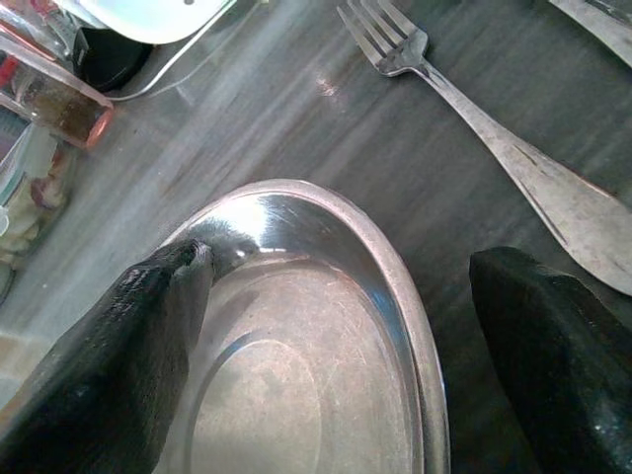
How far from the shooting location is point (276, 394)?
0.419 feet

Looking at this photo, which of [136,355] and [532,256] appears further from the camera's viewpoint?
[532,256]

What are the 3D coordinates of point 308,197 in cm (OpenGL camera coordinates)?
(-0.1, 1.0, -12.1)

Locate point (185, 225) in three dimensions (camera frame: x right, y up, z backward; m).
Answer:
(-0.053, 0.002, -0.165)

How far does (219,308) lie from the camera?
167 mm

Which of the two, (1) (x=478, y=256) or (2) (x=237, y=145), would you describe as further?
(2) (x=237, y=145)

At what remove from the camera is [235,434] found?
132 millimetres

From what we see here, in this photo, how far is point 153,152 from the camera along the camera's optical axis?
0.272m

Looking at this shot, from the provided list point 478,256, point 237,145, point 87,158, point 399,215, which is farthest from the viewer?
point 87,158

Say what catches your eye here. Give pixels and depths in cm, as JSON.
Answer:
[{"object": "fork", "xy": [475, 118], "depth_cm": 11.6}]

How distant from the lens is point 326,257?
13.7cm

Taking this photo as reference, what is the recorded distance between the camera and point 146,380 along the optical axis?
0.065 m

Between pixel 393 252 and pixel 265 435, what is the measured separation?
2.96 inches

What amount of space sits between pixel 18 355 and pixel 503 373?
324 millimetres

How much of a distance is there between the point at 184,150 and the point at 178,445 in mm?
162

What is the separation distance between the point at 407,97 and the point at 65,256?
28.3cm

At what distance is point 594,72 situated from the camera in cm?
10.0

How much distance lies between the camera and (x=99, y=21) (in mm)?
328
